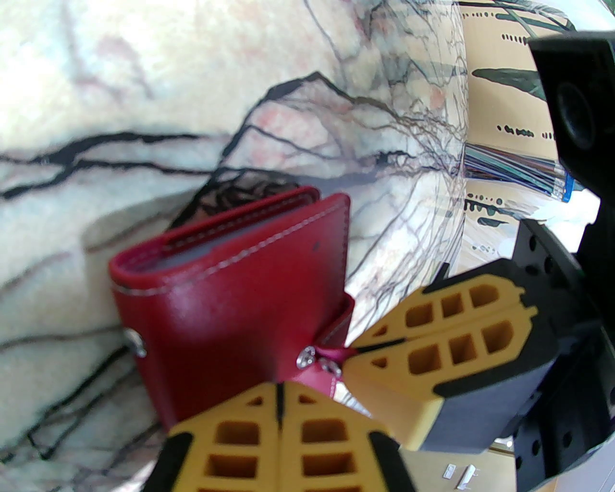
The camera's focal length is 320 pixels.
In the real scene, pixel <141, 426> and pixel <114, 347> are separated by 1.1 inches, point to point.
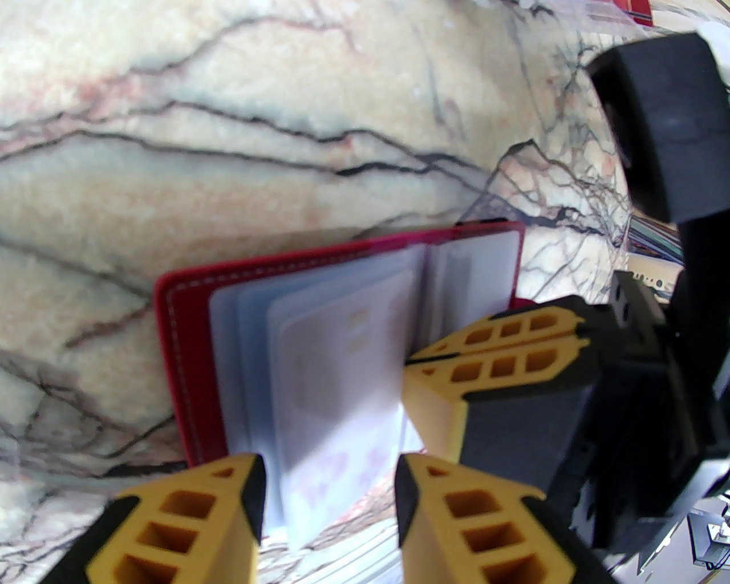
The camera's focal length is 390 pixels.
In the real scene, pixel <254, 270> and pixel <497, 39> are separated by 5.5 inches, point to point.
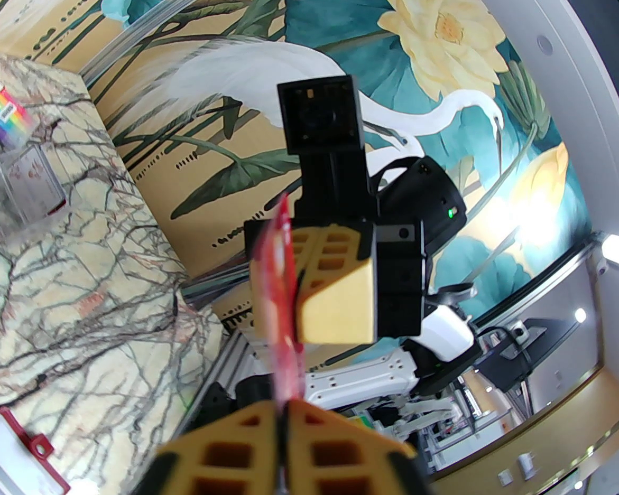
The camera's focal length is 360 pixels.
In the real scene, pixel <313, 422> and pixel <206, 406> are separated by 20.2 inches, point to point.
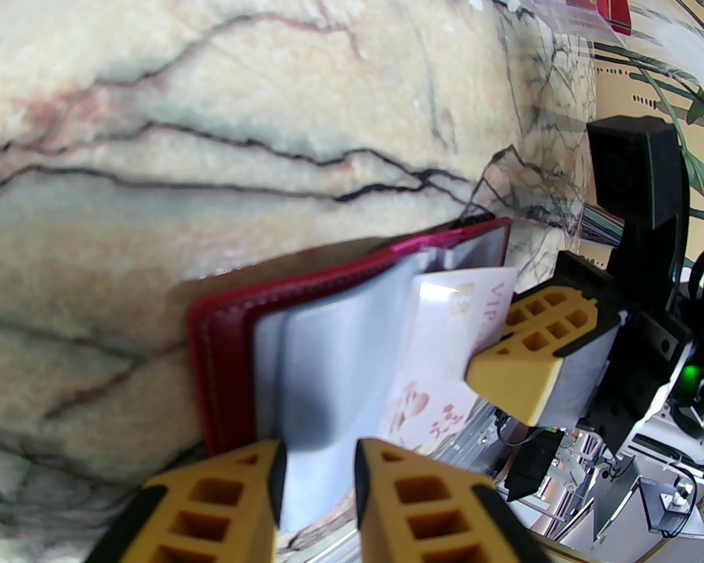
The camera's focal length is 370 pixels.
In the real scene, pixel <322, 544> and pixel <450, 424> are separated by 3.8 inches, point to point.
